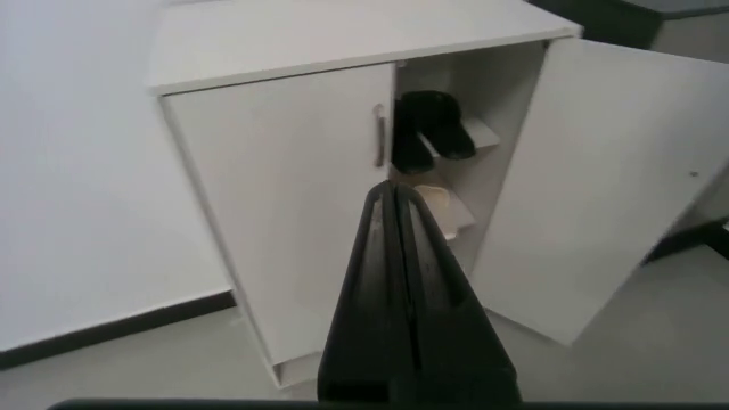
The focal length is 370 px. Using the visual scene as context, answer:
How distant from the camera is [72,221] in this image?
75.5cm

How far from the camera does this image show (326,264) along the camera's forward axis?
638 mm

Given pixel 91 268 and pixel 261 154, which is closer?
pixel 261 154

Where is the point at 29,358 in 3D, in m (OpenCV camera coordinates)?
(-0.869, 0.386, 0.965)

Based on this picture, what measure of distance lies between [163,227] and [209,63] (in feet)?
1.873

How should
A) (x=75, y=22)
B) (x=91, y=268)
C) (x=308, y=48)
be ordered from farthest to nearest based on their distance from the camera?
(x=91, y=268) > (x=75, y=22) > (x=308, y=48)

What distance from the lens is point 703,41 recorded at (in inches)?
23.46

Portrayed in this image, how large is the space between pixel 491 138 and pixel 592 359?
2.488 ft

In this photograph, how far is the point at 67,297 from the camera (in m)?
0.885

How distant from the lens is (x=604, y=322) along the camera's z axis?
110.7cm

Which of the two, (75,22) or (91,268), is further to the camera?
(91,268)

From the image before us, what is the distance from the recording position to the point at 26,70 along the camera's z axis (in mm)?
568

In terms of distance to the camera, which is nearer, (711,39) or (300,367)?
(711,39)

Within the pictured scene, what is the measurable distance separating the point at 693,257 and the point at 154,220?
1.666m

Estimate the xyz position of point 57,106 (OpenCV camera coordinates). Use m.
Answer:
(-0.505, -0.171, 0.612)

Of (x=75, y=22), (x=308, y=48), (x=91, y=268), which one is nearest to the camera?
(x=308, y=48)

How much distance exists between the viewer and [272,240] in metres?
0.549

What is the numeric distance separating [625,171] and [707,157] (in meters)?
0.094

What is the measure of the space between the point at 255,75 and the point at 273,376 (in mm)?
707

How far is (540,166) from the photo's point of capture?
637 millimetres

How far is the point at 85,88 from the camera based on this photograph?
607mm

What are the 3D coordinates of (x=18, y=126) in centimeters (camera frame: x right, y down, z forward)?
(-57.0, -13.8, 61.4)

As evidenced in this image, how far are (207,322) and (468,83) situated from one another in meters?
0.926
